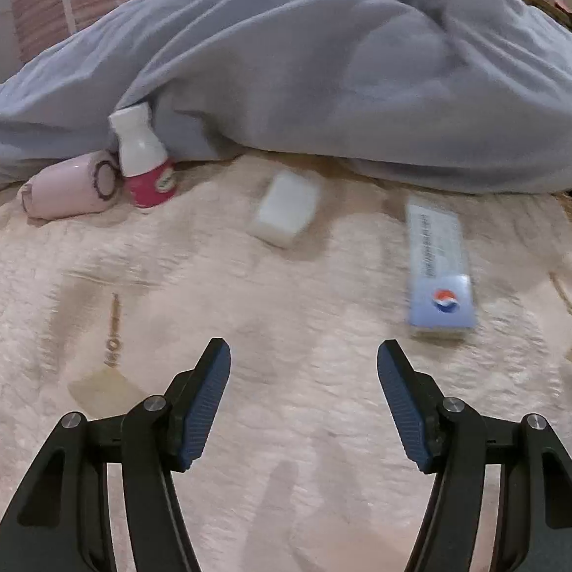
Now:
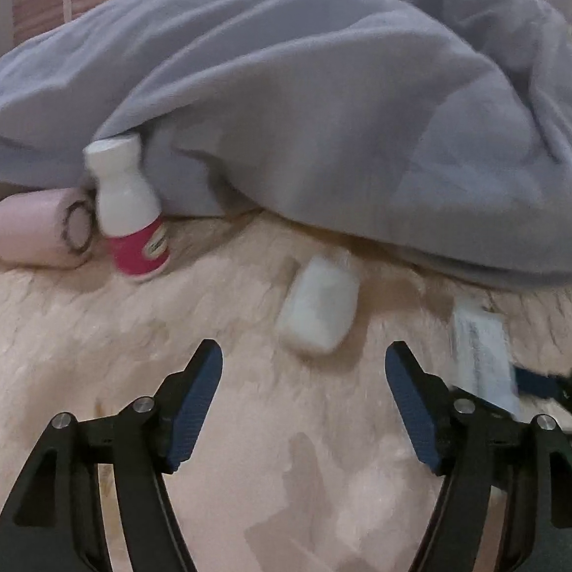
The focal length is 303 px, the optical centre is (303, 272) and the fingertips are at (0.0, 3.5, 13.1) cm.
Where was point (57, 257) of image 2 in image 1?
[88, 204]
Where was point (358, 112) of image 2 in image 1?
[296, 60]
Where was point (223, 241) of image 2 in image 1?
[216, 173]
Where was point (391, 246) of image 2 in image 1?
[346, 161]
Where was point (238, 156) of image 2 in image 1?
[219, 109]
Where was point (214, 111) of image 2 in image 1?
[198, 78]
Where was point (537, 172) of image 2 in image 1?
[449, 77]
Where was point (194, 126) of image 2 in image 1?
[186, 92]
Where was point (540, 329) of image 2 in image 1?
[505, 230]
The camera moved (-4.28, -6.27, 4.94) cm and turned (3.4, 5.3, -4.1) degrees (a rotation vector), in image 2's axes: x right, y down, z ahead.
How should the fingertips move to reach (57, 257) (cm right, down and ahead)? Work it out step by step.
Match in image 1: (88, 204)
Lens distortion: too large to triangulate
Depth by eye ≈ 18.6 cm
Right of the camera ≈ -20.1 cm
Down from the camera ≈ -1.2 cm
From the fingertips = (right, down, depth) - fingertips = (-20.1, -1.2, 18.6) - (0.0, 3.5, 13.1) = (-20.1, -4.7, 5.5) cm
Is that point where the fingertips would close? no
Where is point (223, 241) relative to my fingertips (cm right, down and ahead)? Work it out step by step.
Match in image 1: (216, 173)
Lens distortion: too large to triangulate
Depth by eye ≈ 21.8 cm
Right of the camera ≈ -5.9 cm
Down from the camera ≈ -2.3 cm
From the fingertips = (right, down, depth) - fingertips = (-5.9, -2.3, 21.8) - (0.0, 3.5, 13.1) = (-5.9, -5.8, 8.7) cm
Is that point where the fingertips would close? no
